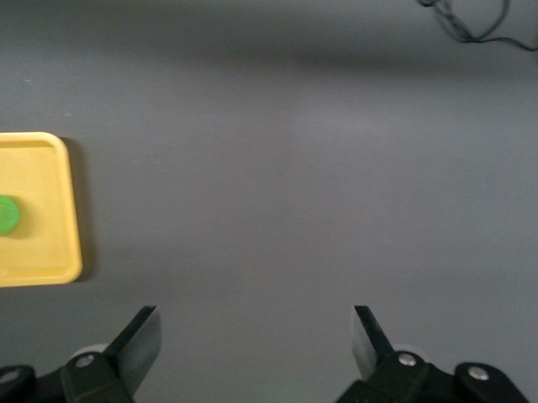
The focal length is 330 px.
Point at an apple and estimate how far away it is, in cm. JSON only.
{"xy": [7, 215], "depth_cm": 55.6}
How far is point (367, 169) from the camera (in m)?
0.61
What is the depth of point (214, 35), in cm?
55.6
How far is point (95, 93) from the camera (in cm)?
55.5
